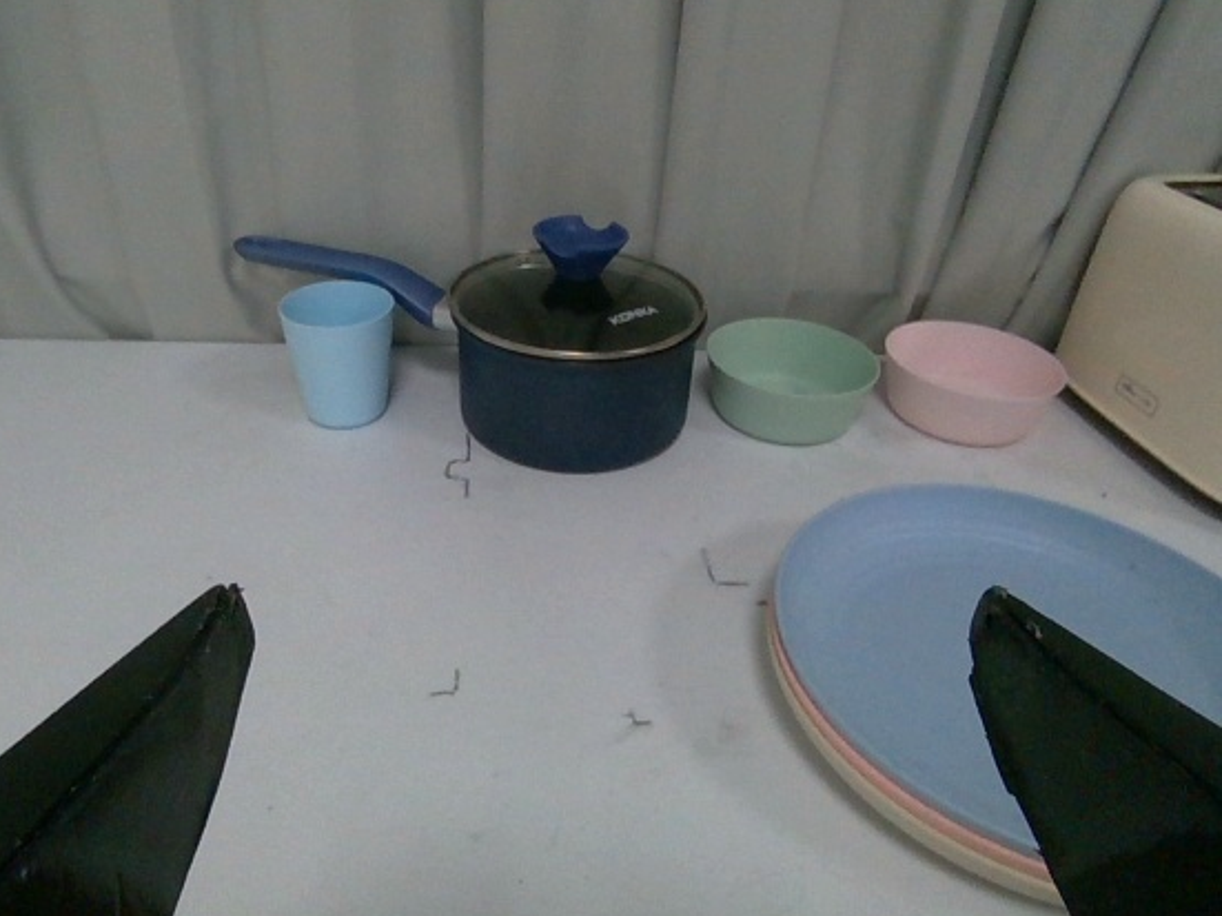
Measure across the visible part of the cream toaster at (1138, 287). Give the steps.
True size ≈ 18.0 cm
Endpoints: (1138, 180), (1138, 444)
Size in the image = 444 - 180 = 264 px
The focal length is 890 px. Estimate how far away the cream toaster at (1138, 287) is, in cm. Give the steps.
Depth = focal length · true size / size in the image = 890 · 18.0 / 264 = 60.7 cm
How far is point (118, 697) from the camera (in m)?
0.078
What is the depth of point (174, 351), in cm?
70.2
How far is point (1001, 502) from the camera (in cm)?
48.4
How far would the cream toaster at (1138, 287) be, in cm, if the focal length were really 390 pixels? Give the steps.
Depth = focal length · true size / size in the image = 390 · 18.0 / 264 = 26.6 cm
